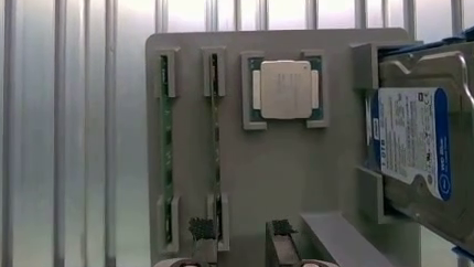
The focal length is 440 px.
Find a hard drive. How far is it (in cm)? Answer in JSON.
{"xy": [453, 148], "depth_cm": 21.6}
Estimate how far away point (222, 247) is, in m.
0.307
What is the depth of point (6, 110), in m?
0.336
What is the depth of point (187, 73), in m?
0.335
